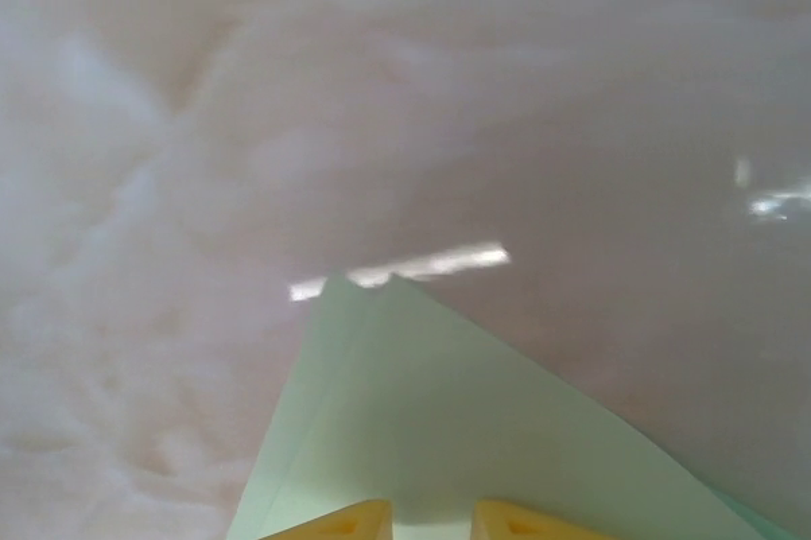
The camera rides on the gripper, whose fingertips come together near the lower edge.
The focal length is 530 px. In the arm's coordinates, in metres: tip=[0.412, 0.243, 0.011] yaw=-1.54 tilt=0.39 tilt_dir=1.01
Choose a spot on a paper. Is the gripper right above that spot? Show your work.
Paper: at (445, 414)
Where the gripper would land: (435, 524)
Gap right in the image ≈ 0.002 m
Gap up in the image ≈ 0.022 m
Image right, in the arm's axes = (cos(yaw), sin(yaw)) = (cos(-1.54), sin(-1.54)) = (0.031, -1.000)
Image up, in the arm's axes = (-sin(yaw), cos(yaw)) = (1.000, 0.031)
Move = gap right * image right + gap up * image up = 0.002 * (0.031, -1.000) + 0.022 * (1.000, 0.031) = (0.022, -0.001) m
New position = tip + move = (0.412, 0.243) + (0.022, -0.001) = (0.434, 0.242) m
Distance to move = sqrt(0.022^2 + (-0.001)^2) = 0.022 m
Lined up (within 0.02 m)? 0.022 >= 0.02, so no
